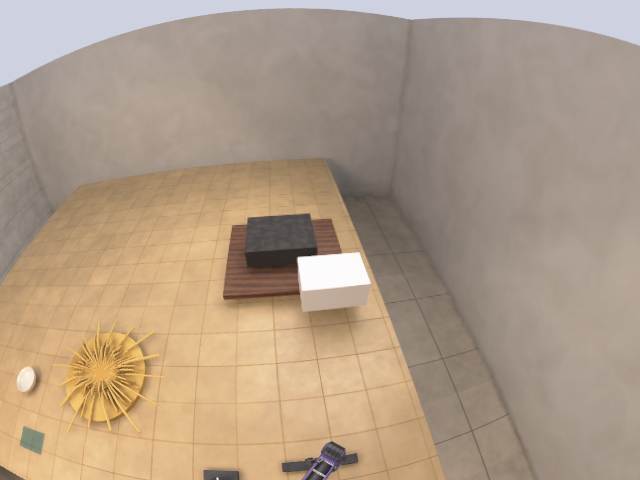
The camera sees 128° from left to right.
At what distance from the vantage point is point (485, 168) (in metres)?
2.038

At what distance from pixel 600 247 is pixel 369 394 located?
1.513 meters

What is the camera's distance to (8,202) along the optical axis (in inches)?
90.36

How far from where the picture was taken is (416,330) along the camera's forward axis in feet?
7.923

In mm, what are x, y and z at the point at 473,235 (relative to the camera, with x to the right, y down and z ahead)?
(1368, -40, 2301)

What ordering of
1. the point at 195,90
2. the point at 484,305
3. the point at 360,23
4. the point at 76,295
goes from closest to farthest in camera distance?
the point at 76,295 < the point at 484,305 < the point at 360,23 < the point at 195,90

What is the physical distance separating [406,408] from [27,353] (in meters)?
2.521

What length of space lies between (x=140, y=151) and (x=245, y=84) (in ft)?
5.527

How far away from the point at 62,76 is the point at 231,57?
2.435 metres

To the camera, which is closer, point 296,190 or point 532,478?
point 532,478

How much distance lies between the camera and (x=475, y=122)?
81.03 inches

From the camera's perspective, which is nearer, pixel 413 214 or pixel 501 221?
pixel 501 221

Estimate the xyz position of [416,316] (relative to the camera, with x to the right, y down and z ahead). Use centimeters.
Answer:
(91.3, 72.4, 253.9)

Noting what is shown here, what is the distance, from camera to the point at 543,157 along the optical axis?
141.0cm

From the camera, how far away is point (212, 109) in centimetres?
309.3

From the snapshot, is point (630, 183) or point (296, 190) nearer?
point (630, 183)

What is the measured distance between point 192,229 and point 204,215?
22.0cm

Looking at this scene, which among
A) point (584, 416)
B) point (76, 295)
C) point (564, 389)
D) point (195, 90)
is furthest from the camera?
point (195, 90)

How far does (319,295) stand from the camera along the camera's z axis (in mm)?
1463

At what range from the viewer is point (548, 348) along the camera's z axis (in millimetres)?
1404

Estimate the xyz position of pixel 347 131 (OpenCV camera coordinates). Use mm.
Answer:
(361, -1424, 3564)

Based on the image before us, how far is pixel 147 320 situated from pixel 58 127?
11.559ft

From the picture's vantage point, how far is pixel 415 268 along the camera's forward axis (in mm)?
3052
